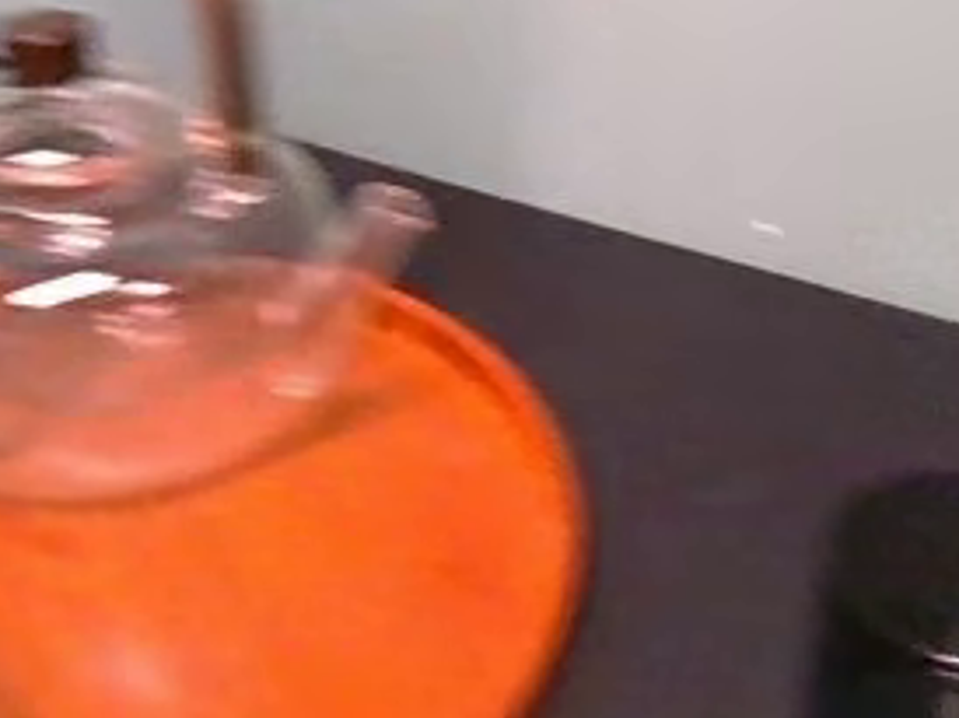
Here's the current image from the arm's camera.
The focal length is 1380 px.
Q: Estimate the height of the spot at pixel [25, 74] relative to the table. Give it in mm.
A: approx. 112 mm
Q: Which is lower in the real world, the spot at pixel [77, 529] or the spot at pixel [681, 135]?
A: the spot at pixel [77, 529]
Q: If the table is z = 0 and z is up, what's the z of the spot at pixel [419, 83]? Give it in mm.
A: approx. 38 mm
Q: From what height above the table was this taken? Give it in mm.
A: approx. 230 mm
